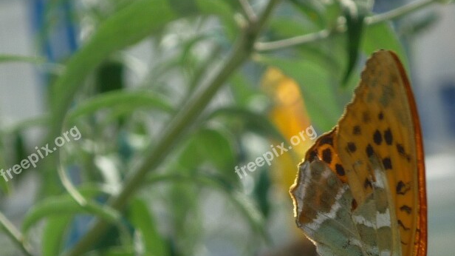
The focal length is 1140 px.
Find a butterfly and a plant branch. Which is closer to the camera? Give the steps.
Butterfly: pixel (371, 194), depth ≈ 17.8 cm
Plant branch: pixel (343, 25), depth ≈ 20.9 cm
Compare the depths: 17.8 < 20.9
Answer: butterfly
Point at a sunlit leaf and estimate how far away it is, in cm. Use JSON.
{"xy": [128, 35], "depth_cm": 20.6}
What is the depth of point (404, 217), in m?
0.173
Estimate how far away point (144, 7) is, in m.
0.204
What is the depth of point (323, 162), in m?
0.178
